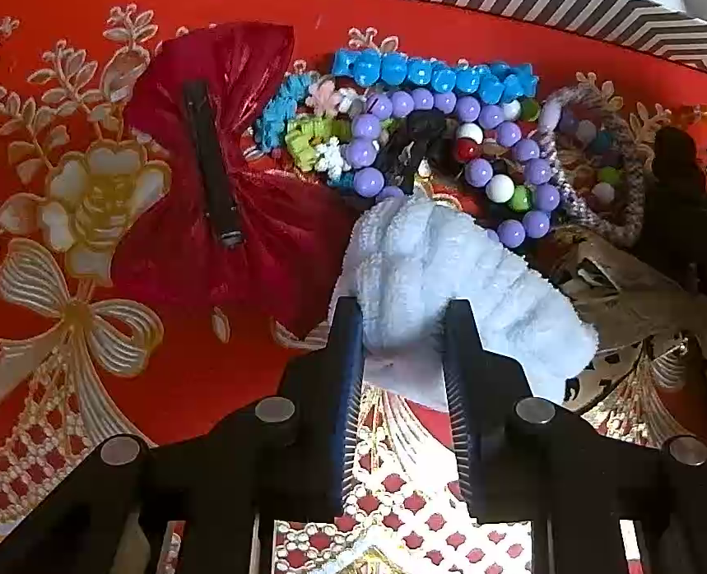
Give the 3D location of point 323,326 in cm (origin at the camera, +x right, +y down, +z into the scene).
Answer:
(-0.9, 1.2, 16.0)

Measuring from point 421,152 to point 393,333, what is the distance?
0.220 ft

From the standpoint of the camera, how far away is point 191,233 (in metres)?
0.147

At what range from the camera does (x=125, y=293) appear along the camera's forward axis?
0.512 ft

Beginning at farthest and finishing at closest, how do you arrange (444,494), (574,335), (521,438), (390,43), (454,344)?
(390,43) > (444,494) > (574,335) > (454,344) > (521,438)

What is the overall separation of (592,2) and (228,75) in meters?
0.152

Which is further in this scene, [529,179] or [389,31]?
[389,31]

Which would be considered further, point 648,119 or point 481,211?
point 648,119

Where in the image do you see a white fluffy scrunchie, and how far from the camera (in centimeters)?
(448,275), 11.9 centimeters

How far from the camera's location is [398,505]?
15.6 cm

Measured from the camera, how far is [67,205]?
6.19 inches

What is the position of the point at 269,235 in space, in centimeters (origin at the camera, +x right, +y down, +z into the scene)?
(-2.5, -1.5, 15.2)

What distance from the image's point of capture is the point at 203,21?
0.574ft

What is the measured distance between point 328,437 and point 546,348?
73mm

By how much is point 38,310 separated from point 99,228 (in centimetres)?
3.7

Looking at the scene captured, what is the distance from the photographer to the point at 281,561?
149 millimetres

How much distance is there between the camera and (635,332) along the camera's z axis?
156mm

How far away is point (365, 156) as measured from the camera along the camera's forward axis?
0.149m
